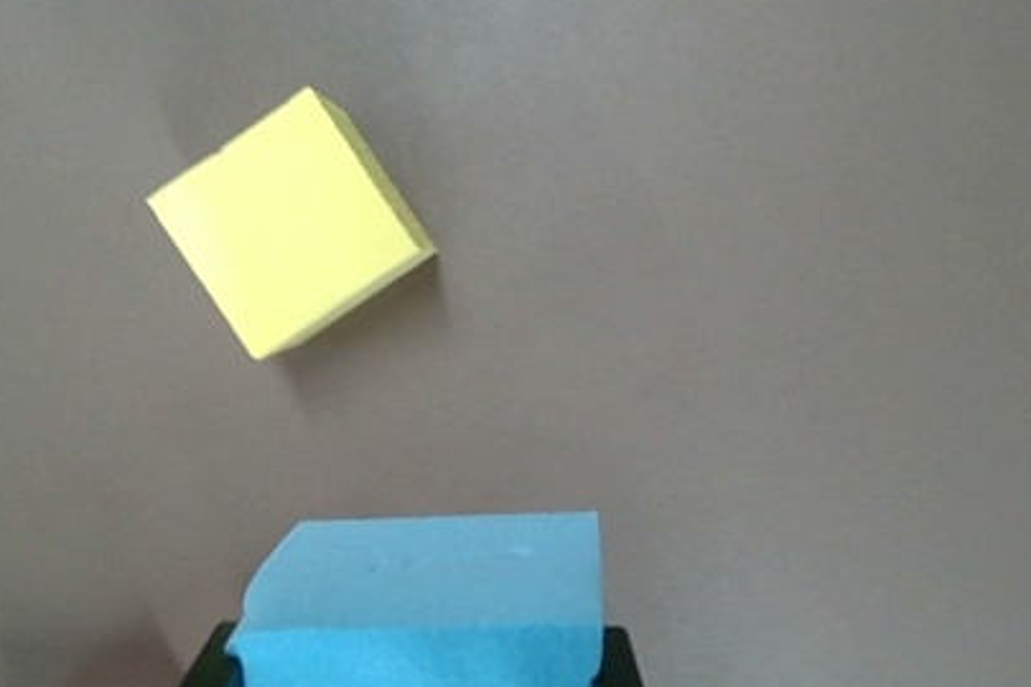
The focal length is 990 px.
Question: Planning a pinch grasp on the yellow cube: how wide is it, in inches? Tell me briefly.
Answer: To fit around the yellow cube, the fingers should spread 2.5 inches.

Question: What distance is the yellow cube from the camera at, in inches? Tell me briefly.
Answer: The yellow cube has a depth from the camera of 11.9 inches.

